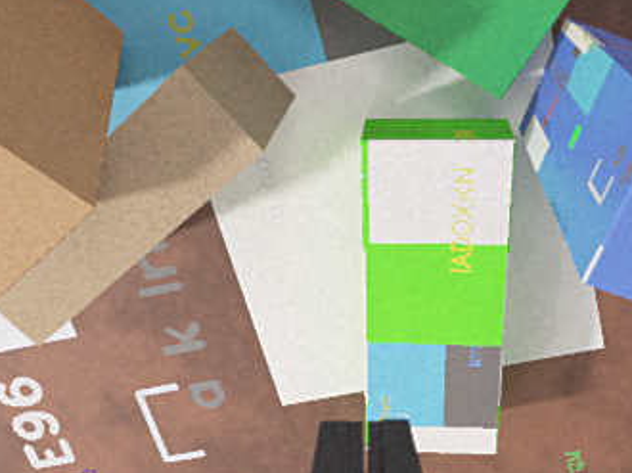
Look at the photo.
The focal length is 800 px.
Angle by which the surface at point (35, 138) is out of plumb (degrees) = 0°
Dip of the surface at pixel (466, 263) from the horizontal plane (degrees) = 0°
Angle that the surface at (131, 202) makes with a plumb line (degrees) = 90°
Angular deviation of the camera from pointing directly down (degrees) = 25°
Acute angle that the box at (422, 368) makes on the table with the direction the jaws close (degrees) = 89°
